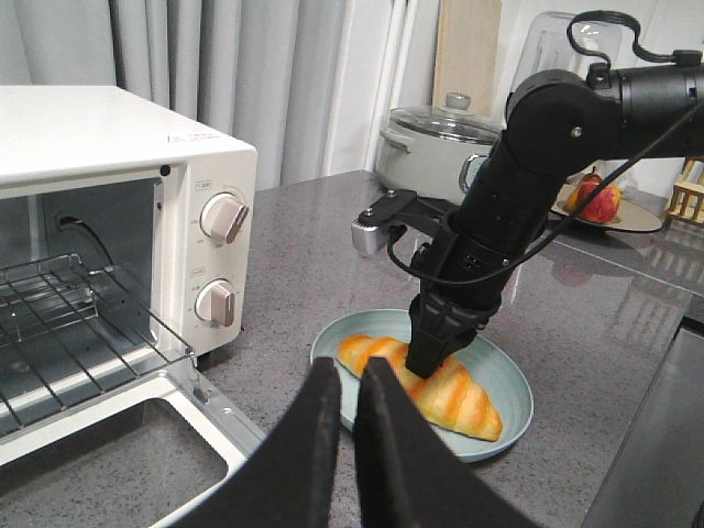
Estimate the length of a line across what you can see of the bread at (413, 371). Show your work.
Actual span ≈ 15.5 cm
Endpoints: (354, 335), (502, 427)
Apparent span = √((502 - 354)² + (427 - 335)²) = 174 px
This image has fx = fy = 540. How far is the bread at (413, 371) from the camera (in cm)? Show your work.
Distance from the camera = focal length × actual span / apparent span = 540 × 15.5 / 174 = 48.1 cm
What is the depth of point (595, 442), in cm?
48.0
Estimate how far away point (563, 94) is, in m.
0.318
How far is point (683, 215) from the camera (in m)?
1.107
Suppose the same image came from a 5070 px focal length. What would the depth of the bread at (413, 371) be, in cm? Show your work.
Distance from the camera = focal length × actual span / apparent span = 5070 × 15.5 / 174 = 451.6 cm
